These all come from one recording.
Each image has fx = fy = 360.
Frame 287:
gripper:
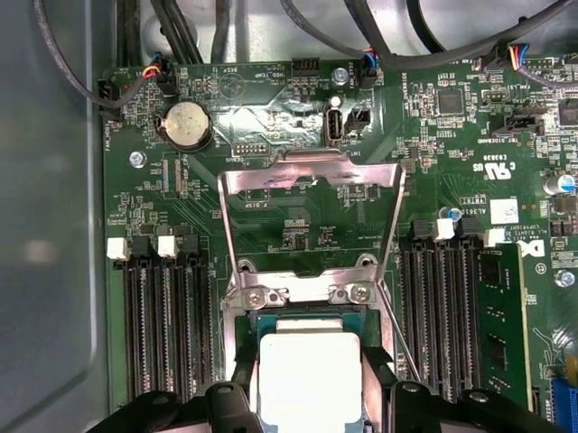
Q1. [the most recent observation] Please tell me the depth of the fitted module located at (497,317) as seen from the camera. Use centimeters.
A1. Around 14.6 cm.

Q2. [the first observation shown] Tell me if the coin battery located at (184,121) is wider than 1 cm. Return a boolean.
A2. True

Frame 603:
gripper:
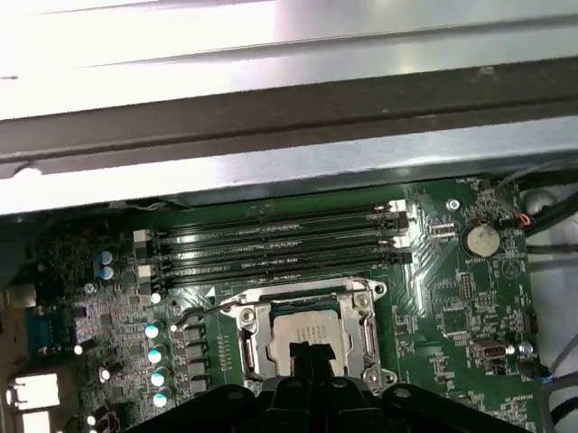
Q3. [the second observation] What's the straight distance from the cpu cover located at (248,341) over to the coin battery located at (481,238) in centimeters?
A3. Around 15.4 cm.

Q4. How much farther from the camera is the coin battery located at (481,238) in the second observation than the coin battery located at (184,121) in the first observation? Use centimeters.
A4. 5.8 cm.

